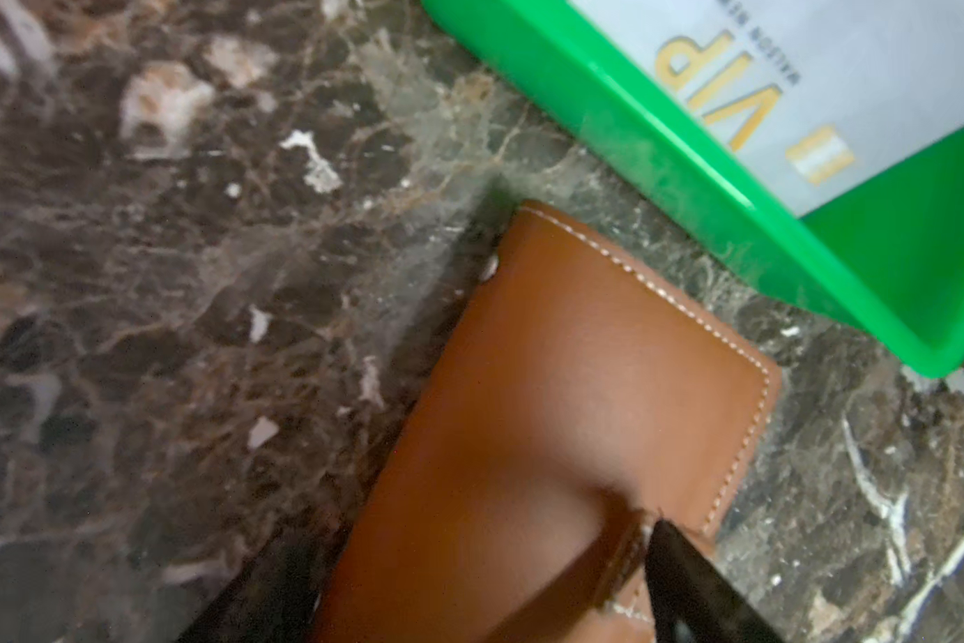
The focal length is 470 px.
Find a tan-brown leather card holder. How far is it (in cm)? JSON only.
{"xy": [595, 406], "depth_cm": 9.1}
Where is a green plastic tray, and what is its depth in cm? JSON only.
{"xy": [898, 257], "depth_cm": 10.4}
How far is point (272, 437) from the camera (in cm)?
9.4
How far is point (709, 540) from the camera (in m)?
0.10
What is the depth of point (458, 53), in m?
0.10
